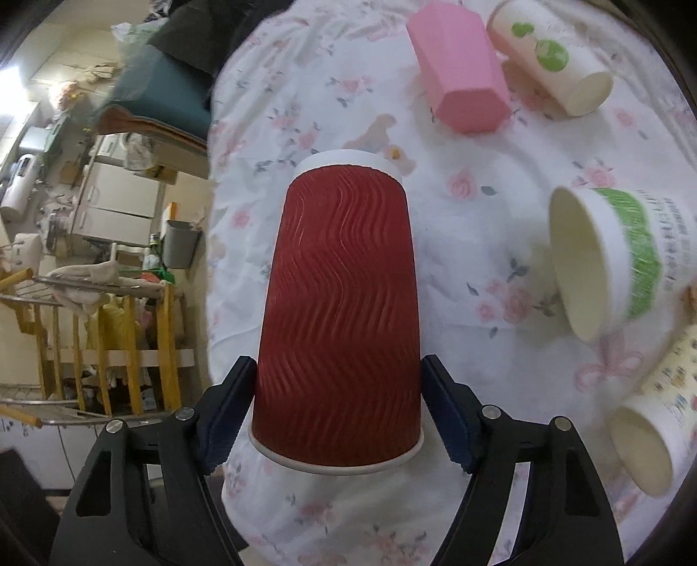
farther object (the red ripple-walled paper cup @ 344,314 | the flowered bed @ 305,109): flowered bed
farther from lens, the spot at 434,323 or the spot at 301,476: spot at 301,476
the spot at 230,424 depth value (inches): 3.0
